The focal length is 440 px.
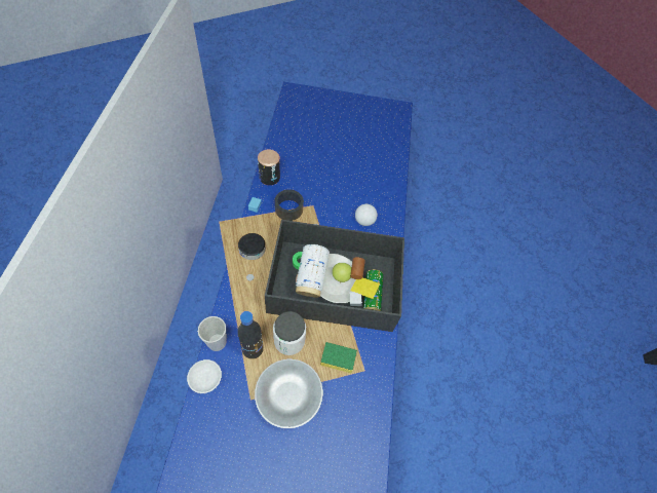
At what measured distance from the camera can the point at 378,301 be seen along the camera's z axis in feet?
4.281

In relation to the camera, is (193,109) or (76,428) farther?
(193,109)

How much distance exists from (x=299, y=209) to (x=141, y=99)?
60.7 centimetres

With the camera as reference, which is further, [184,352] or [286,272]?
[184,352]

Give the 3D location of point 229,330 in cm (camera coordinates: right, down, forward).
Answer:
(-28.6, 24.2, 127.9)

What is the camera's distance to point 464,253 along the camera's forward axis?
2368mm

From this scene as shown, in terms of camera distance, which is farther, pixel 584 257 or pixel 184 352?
pixel 584 257

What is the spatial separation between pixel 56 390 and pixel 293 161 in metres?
1.027

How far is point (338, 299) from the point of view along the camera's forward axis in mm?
1302

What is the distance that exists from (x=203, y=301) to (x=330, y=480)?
1213 mm

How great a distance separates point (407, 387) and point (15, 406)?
56.95 inches

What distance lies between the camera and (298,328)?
1.172m

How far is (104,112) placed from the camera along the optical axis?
123.5 centimetres

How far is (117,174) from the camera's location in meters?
1.334

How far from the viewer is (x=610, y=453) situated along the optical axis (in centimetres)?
188.8

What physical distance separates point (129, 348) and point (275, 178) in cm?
82.8

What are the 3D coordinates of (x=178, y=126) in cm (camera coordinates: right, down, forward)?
(-59.0, -46.9, 173.7)

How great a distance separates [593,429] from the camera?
1.934m

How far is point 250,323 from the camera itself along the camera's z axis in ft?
3.491

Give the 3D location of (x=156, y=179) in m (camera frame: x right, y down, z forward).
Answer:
(-0.628, -0.246, 1.618)

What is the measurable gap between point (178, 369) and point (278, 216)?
912mm

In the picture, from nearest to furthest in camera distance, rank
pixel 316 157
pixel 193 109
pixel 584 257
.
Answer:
pixel 316 157 → pixel 193 109 → pixel 584 257

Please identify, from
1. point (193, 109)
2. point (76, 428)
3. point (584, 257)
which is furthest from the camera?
point (584, 257)
